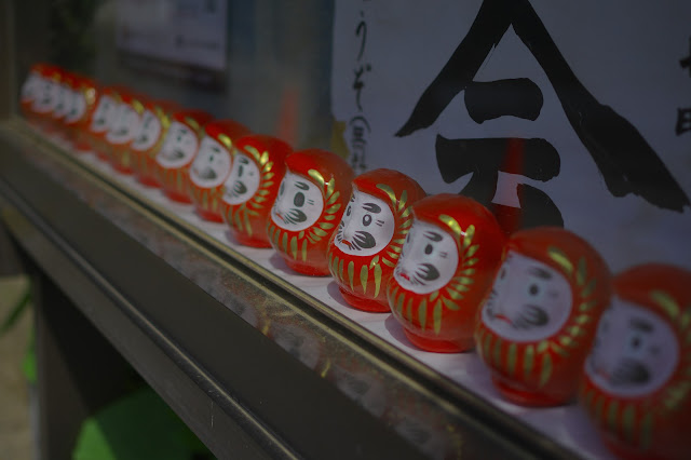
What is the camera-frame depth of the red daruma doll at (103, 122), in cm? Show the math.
Opposite edges: (110, 87), (95, 154)
Real size across the view ≈ 4.1 cm
Size in pixels = √((110 − 95)² + (154 − 87)²) = 69 px
Focal length ≈ 1010 px
Distance = focal length × real size ÷ size in pixels = 1010 × 4.1 ÷ 69 = 60.0 cm
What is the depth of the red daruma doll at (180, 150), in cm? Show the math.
Opposite edges: (191, 109), (168, 198)
Real size across the view ≈ 4.3 cm
Size in pixels = √((191 − 168)² + (198 − 109)²) = 92 px
Distance = focal length × real size ÷ size in pixels = 1010 × 4.3 ÷ 92 = 47.2 cm
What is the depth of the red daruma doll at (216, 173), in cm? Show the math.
Opposite edges: (229, 119), (201, 218)
Real size across the view ≈ 4.4 cm
Size in pixels = √((229 − 201)² + (218 − 119)²) = 103 px
Distance = focal length × real size ÷ size in pixels = 1010 × 4.4 ÷ 103 = 43.1 cm
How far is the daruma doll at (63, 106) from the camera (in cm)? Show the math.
Opposite edges: (70, 72), (55, 132)
Real size across the view ≈ 4.4 cm
Size in pixels = √((70 − 55)² + (132 − 72)²) = 62 px
Distance = focal length × real size ÷ size in pixels = 1010 × 4.4 ÷ 62 = 71.7 cm
